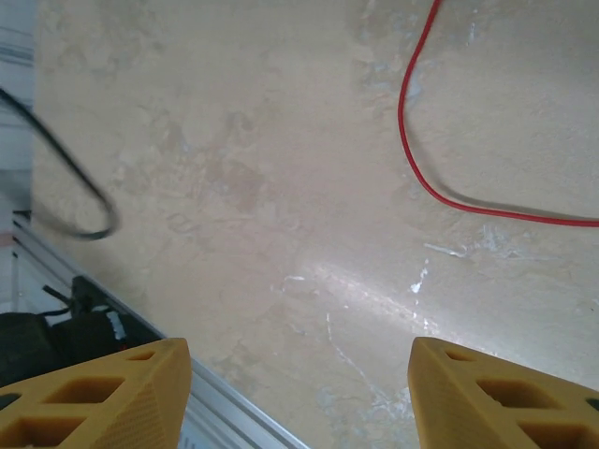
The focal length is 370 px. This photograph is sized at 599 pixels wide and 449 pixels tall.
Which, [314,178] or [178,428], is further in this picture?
[314,178]

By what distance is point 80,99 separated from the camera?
455 mm

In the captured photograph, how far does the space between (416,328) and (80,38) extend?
490mm

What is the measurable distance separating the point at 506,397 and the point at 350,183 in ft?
0.674

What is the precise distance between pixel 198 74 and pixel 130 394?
32.6 cm

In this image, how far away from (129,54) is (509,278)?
411 millimetres

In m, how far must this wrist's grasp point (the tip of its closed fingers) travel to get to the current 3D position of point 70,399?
0.050

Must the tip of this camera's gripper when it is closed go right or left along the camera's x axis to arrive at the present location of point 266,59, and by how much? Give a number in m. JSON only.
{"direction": "left", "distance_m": 0.026}

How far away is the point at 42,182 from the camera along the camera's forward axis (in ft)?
1.781

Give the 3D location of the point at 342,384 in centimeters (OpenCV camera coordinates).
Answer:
(3.6, 13.0, 29.4)

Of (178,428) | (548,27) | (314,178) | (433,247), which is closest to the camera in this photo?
(178,428)

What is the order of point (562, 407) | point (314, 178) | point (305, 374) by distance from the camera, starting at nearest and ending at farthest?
point (562, 407), point (314, 178), point (305, 374)

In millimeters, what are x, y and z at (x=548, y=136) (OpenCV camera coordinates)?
(138, -47, 200)

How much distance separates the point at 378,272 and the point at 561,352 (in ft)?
0.376

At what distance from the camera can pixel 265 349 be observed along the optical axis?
336 millimetres

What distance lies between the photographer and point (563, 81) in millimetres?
193

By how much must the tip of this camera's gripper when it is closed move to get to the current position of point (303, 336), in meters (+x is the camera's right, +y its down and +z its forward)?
(0.005, 0.062, 0.216)

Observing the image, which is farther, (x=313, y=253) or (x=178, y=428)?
(x=313, y=253)

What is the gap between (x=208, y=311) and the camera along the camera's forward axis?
1.224 ft

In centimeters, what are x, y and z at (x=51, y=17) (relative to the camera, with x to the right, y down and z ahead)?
(-31.7, -26.4, 47.1)

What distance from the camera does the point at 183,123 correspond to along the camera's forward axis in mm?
358

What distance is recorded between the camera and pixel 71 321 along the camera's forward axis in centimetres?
42.2

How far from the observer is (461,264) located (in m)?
0.233

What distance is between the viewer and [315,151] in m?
0.281

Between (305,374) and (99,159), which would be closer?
(305,374)

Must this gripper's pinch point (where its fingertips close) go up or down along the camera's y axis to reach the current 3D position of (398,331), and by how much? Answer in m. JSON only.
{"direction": "down", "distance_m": 0.044}
